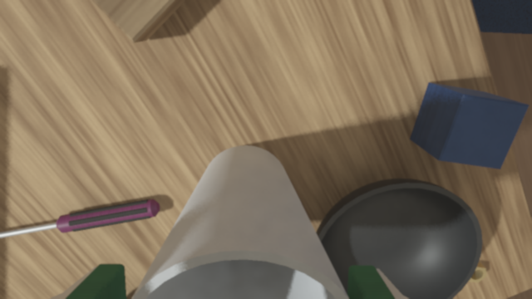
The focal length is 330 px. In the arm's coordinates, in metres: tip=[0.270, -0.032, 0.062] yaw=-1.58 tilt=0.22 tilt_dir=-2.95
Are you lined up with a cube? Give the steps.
Cube: at (467, 125)
Spot straight below the gripper: (242, 186)
Gap right in the image: about 0.111 m
Gap up in the image: about 0.047 m
Image right, in the arm's axes = (cos(yaw), sin(yaw)) = (cos(-1.58), sin(-1.58)) = (-0.009, -1.000)
Image up, in the arm's axes = (-sin(yaw), cos(yaw)) = (1.000, -0.009)
Move = gap right * image right + gap up * image up = 0.111 * (-0.009, -1.000) + 0.047 * (1.000, -0.009) = (0.046, -0.111) m
Target = tip + move = (0.270, -0.032) + (0.046, -0.111) = (0.316, -0.143) m
Length of the move = sqrt(0.046^2 + (-0.111)^2) = 0.120 m
Lined up (within 0.02 m)? 0.120 >= 0.02, so no
